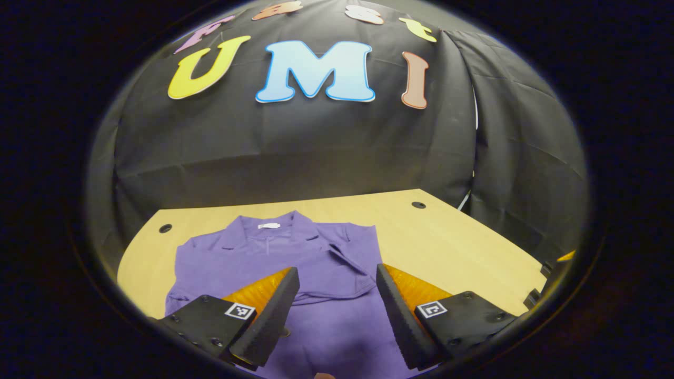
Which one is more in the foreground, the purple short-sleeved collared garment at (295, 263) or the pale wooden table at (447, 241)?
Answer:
The purple short-sleeved collared garment.
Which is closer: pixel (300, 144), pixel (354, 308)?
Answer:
Pixel (354, 308).
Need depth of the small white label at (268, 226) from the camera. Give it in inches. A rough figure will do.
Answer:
~17 in.
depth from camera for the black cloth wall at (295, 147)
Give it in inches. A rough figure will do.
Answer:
~21 in.
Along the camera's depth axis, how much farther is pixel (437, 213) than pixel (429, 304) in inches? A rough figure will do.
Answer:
~18 in.
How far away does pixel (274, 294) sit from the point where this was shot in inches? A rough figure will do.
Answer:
~3 in.
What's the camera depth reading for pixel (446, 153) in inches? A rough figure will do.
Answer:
~26 in.
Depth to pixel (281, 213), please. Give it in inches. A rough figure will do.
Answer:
~21 in.
